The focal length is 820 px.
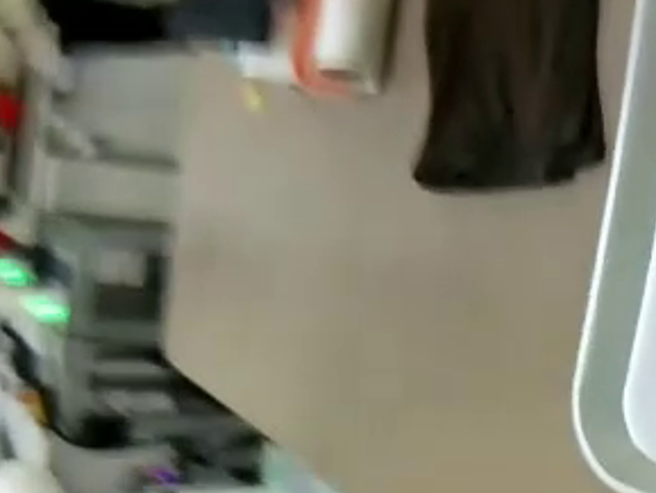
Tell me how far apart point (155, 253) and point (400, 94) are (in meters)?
1.971

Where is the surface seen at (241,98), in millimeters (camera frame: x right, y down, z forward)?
(-98, -167, 925)

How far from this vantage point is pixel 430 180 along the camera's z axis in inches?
22.64

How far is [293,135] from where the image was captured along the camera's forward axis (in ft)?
2.618

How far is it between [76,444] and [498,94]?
80.41 inches

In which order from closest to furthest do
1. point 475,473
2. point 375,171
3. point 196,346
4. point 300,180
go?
point 475,473
point 375,171
point 300,180
point 196,346

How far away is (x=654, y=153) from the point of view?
1.336 ft

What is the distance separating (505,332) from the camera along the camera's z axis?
20.33 inches

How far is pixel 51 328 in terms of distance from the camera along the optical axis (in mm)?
2273

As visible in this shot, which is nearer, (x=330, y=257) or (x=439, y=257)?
(x=439, y=257)

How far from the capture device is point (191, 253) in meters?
1.027

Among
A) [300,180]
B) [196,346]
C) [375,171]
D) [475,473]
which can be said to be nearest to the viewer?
[475,473]

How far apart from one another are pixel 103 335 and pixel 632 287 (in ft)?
6.843

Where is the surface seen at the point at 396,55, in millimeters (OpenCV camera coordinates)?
(54, -154, 655)

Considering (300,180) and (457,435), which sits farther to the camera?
(300,180)

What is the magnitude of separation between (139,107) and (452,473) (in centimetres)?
386.7

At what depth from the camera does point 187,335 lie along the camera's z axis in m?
1.017

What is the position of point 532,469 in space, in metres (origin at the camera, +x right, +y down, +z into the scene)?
(0.124, 0.134, 0.480)

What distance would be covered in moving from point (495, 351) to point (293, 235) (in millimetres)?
307

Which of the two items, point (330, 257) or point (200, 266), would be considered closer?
point (330, 257)

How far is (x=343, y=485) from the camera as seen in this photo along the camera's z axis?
67.0cm

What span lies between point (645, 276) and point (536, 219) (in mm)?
100

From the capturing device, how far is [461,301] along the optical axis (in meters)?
0.556
